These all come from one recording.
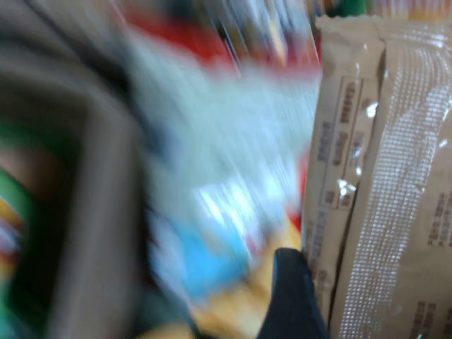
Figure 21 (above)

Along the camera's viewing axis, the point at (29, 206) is 29 centimeters out.
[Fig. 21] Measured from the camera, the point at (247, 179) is 24 centimeters away.
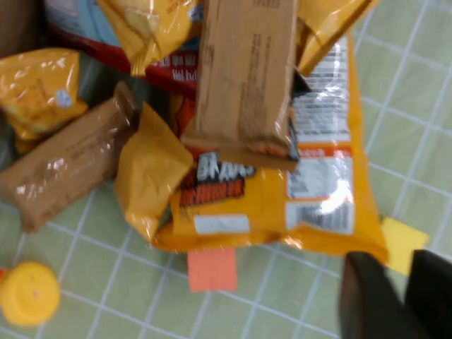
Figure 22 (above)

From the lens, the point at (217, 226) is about 30 centimeters away.
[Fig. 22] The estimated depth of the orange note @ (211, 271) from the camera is 33 centimeters.
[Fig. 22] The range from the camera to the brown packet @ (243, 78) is 24 centimeters.
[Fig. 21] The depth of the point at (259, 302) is 25 centimeters.
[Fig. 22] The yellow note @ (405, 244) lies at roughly 36 centimeters from the camera.
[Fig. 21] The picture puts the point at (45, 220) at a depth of 31 centimeters.
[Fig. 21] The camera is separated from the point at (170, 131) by 24 centimeters.
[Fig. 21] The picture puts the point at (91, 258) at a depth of 23 centimeters.
